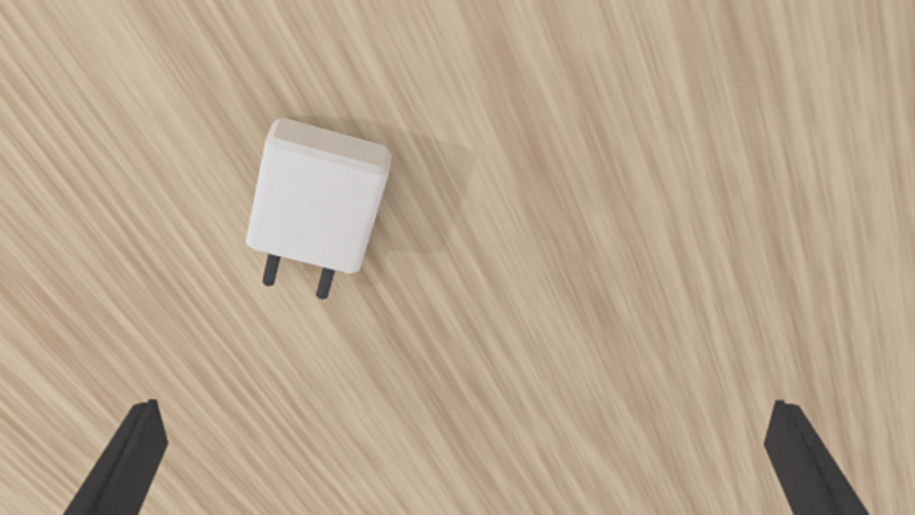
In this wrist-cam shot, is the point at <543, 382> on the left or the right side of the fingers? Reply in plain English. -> Right for the point at <543, 382>.
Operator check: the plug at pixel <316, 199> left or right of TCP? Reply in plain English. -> Confirmed: left.
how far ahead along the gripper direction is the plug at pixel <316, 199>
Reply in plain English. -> Something like 12.5 cm.
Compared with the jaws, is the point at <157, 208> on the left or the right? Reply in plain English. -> Confirmed: left.
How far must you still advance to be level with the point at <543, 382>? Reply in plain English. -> Still 14.8 cm.
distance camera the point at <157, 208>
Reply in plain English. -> It's about 27.7 cm away.
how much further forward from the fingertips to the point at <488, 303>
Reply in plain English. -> 14.6 cm more.
